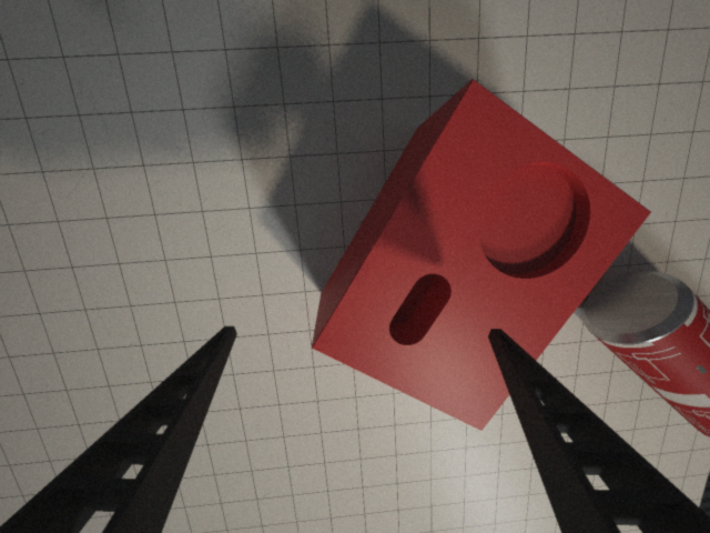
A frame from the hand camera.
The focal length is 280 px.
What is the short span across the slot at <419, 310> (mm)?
17
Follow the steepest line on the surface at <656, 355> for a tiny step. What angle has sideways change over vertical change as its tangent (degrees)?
49
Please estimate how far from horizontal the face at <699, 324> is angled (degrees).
16
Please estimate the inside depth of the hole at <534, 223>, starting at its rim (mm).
7
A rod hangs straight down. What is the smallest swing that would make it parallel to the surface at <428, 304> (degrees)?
0
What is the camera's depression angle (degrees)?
76
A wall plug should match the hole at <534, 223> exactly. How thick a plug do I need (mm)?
46
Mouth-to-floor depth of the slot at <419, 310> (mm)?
22
